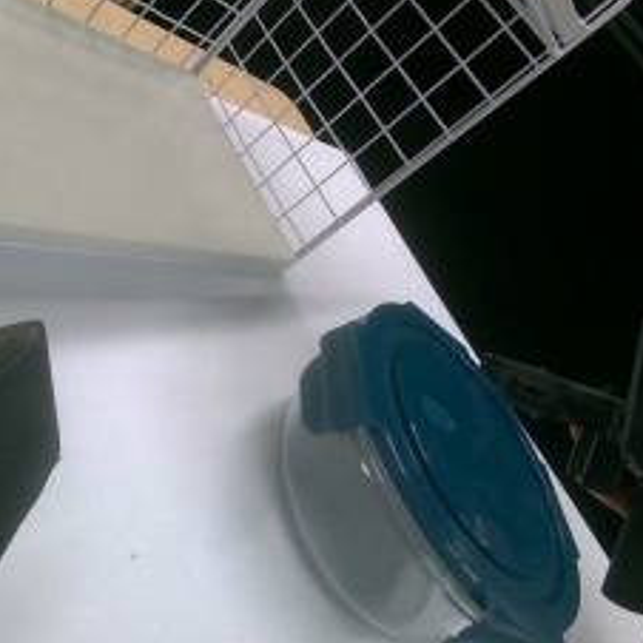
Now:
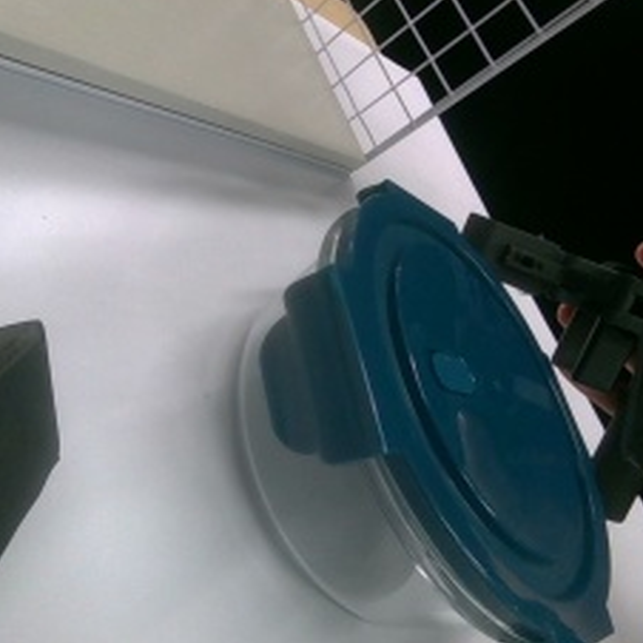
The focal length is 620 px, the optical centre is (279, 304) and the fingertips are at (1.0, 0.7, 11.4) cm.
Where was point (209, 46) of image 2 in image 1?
[124, 174]
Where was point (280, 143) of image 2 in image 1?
[204, 259]
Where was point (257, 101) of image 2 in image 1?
[177, 222]
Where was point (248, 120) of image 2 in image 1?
[169, 245]
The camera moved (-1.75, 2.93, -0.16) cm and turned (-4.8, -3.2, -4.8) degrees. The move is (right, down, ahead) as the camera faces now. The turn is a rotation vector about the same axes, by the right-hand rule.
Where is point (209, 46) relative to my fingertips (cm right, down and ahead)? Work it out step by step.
Same point in image 1: (124, 174)
Lens distortion: small
Corrected for the turn = (124, 174) rotated by (4.8, 3.2, 4.8) degrees = (171, 109)
Shift in y = 109 − 46 = 63 px
Pixels from centre = 109 − 304 = -195 px
Depth = (focal length × move down − pixels from centre × move ahead) / shift = (620 × 2.93 − (-195) × (-0.16)) / 63 = (1816.6 − 31.2) / 63 = 1785.4 / 63 = 28.3 cm
Right of the camera = (x − centre x) × depth / focal length = (209 − 279) × 28.3 / 620 = -3.2 cm
Down from the camera = (y − centre y) × depth / focal length = (46 − 304) × 28.3 / 620 = -11.8 cm
From the fingertips = (right, down, depth) − fingertips = (-3.2, -11.8, 28.3) − (1.0, 0.7, 11.4) = (-4.2, -12.5, 16.9) cm
Between the fingers? no
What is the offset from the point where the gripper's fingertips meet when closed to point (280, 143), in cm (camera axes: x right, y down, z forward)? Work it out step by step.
Same point in image 1: (204, 259)
Lens distortion: small
Corrected for the turn = (204, 259) rotated by (4.8, 3.2, 4.8) degrees = (245, 202)
Shift in y = 202 − 143 = 59 px
Pixels from centre = 202 − 304 = -102 px
Depth = (focal length × move down − pixels from centre × move ahead) / shift = (620 × 2.93 − (-102) × (-0.16)) / 59 = (1816.6 − 16.32) / 59 = 1800.28 / 59 = 30.5 cm
Right of the camera = (x − centre x) × depth / focal length = (280 − 279) × 30.5 / 620 = 0.0 cm
Down from the camera = (y − centre y) × depth / focal length = (143 − 304) × 30.5 / 620 = -7.9 cm
From the fingertips = (right, down, depth) − fingertips = (0.0, -7.9, 30.5) − (1.0, 0.7, 11.4) = (-1.0, -8.6, 19.1) cm
Between the fingers? no
